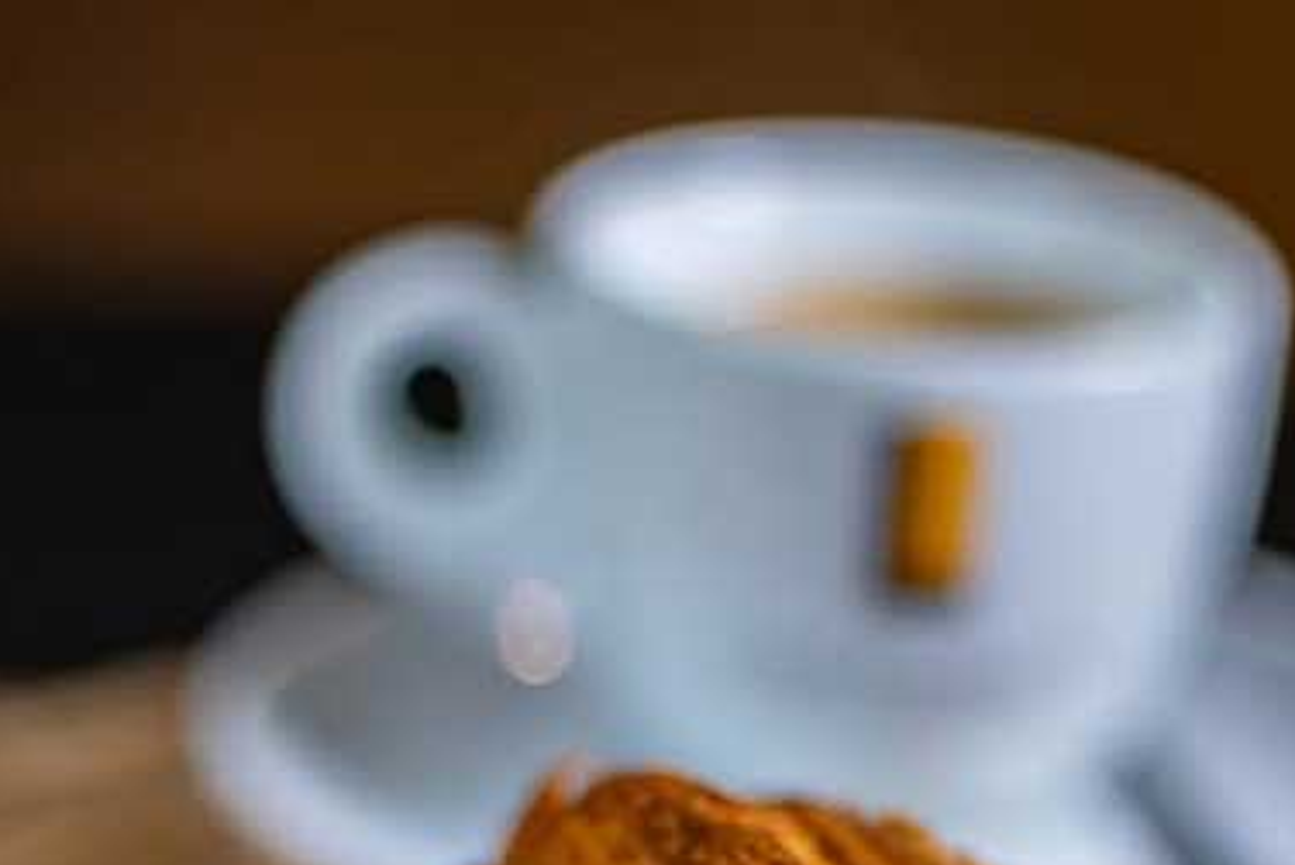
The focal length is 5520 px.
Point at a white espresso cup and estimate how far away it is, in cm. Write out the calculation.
Location: (811, 446)
Edges: (266, 425), (1265, 466)
Size in pixels = √((1265 - 266)² + (466 - 425)²) = 1000 px
Real size ≈ 9.9 cm
Distance from the camera = focal length · real size / size in pixels = 5520 · 9.9 / 1000 = 54.6 cm
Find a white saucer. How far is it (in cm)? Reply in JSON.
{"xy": [1224, 815], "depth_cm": 54.5}
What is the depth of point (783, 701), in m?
0.538
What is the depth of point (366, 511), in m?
0.547
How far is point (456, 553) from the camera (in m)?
0.550
